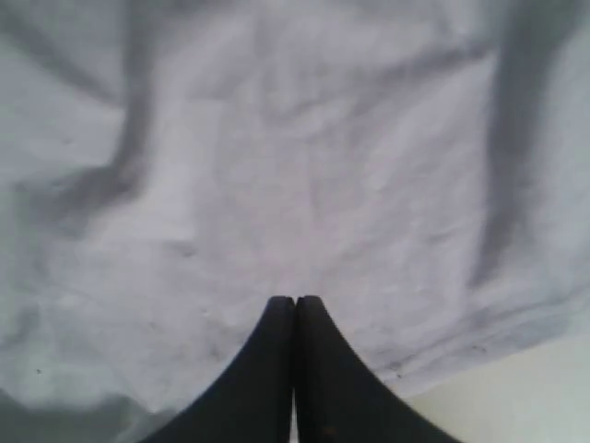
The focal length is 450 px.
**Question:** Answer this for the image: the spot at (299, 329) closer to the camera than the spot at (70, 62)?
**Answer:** yes

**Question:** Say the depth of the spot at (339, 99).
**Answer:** 0.189 m, roughly.

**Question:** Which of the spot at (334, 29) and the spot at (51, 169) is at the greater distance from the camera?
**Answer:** The spot at (51, 169) is the more distant one.

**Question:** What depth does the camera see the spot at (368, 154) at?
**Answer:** Close to 0.196 m.

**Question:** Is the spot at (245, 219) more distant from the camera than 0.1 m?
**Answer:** yes

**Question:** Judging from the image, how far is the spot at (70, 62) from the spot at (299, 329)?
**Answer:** Around 0.163 m.

